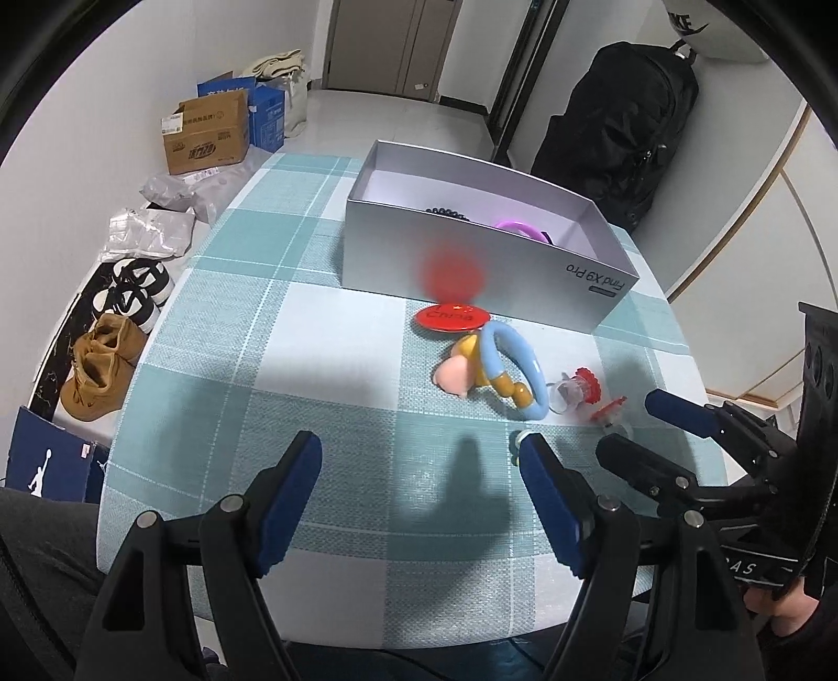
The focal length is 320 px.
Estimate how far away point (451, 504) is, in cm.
13.7
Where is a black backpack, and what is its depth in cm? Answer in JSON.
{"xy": [624, 126], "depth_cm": 31.5}
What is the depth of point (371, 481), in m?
0.136
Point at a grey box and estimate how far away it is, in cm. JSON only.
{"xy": [471, 262], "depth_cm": 17.1}
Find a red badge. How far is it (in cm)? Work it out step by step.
Location: (452, 317)
Endpoints: (414, 318), (490, 318)
Size in pixels = 490 - 414 = 76 px
Physical size ≈ 4.2 cm
Depth = focal length * physical size / size in pixels = 320 * 4.2 / 76 = 17.7 cm
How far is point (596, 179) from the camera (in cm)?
41.3
